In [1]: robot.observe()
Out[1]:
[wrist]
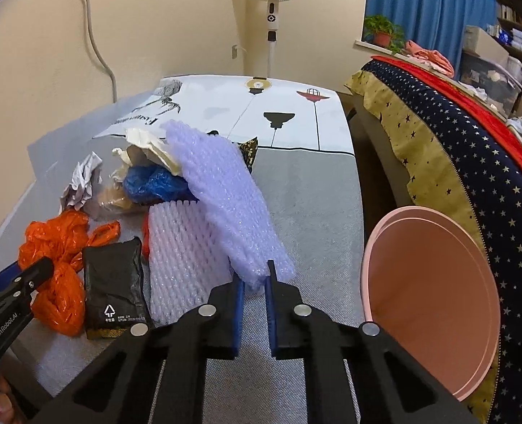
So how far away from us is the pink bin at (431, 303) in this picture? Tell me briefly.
It's roughly 27.0 cm from the lens.

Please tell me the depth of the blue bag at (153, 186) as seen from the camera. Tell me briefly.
About 15.5 cm from the camera.

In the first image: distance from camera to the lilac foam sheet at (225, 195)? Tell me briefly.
Roughly 13.2 cm from the viewpoint.

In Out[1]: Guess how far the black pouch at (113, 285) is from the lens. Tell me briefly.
Somewhere near 14.2 cm.

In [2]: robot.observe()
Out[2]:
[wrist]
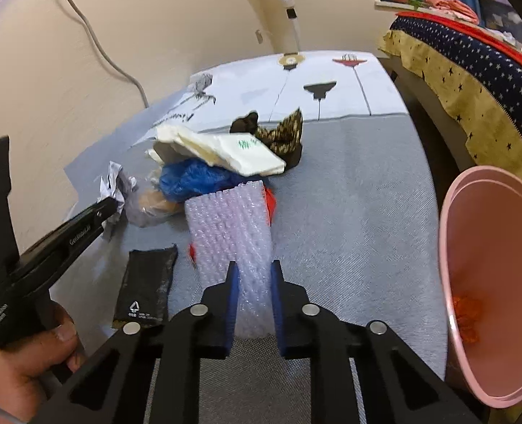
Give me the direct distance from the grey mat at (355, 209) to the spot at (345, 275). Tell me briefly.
Somewhere around 5.5 cm.

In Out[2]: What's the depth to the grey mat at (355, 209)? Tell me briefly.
About 16.1 cm.

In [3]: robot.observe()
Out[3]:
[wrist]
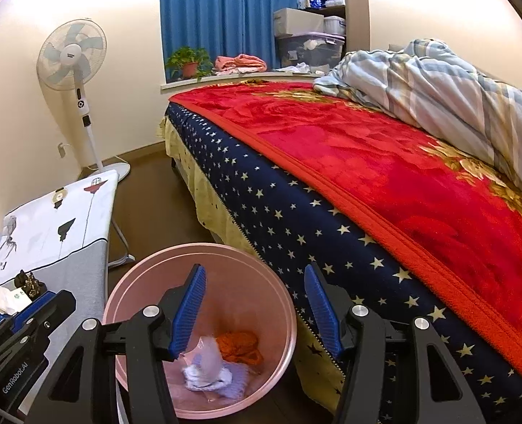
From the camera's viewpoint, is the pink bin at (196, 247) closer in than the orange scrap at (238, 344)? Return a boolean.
true

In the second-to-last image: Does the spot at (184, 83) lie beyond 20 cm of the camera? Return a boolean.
true

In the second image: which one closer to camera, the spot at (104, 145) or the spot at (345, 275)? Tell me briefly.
Closer: the spot at (345, 275)

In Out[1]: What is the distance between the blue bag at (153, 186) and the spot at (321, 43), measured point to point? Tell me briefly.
Around 153.7 cm, point to point.

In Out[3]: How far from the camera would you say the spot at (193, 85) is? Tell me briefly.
Looks like 138.5 cm.

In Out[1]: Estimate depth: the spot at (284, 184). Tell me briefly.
It's about 24.5 cm away.

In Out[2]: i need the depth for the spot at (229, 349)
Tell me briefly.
6.4 cm or so.

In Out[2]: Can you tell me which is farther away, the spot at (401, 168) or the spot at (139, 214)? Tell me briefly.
The more distant is the spot at (139, 214).

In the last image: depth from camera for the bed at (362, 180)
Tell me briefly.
The camera is 20.0 cm from the bed at (362, 180).

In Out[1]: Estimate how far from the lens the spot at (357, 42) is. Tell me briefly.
It's 105.2 cm away.

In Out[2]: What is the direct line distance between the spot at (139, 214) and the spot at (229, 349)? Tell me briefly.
I get 19.8 cm.

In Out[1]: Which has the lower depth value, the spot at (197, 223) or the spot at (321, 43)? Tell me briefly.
The spot at (197, 223), it seems.

